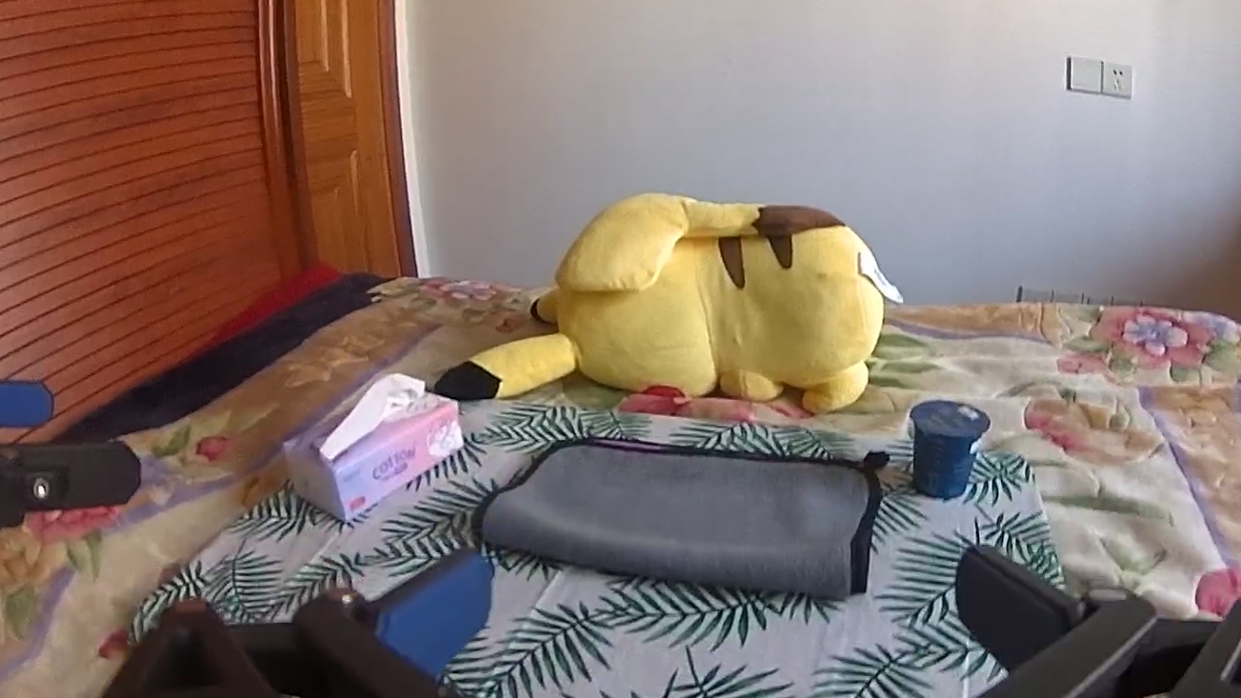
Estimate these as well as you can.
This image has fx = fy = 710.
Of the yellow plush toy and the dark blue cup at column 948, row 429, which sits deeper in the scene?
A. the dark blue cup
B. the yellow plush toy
B

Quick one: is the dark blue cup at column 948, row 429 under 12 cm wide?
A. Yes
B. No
A

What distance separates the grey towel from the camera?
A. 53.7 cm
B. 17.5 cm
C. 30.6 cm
A

